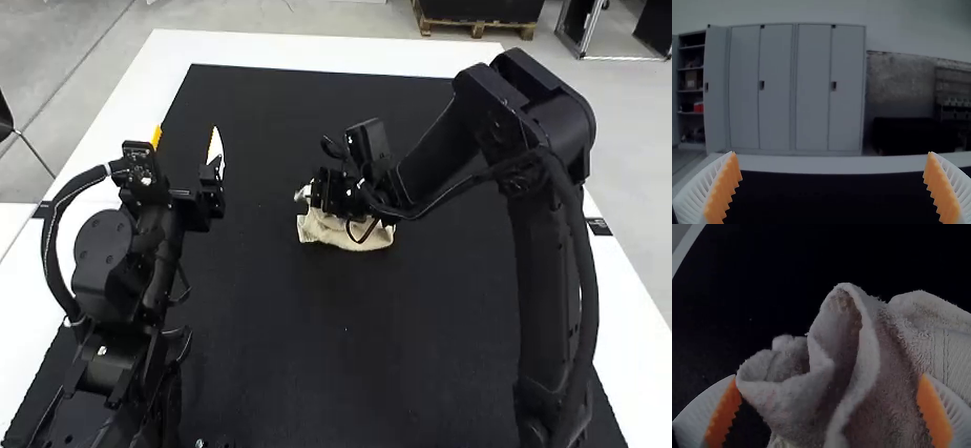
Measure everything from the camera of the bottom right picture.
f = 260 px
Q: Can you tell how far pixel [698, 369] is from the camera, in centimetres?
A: Around 25.9 cm.
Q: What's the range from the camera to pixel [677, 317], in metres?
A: Close to 0.338 m.
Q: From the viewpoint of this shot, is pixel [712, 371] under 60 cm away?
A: yes
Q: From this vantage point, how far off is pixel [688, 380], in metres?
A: 0.264 m from the camera.
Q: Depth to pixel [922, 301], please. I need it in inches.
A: Estimated at 6.0 in.
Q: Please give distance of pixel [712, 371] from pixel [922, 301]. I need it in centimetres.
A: I'd say 20.8 cm.
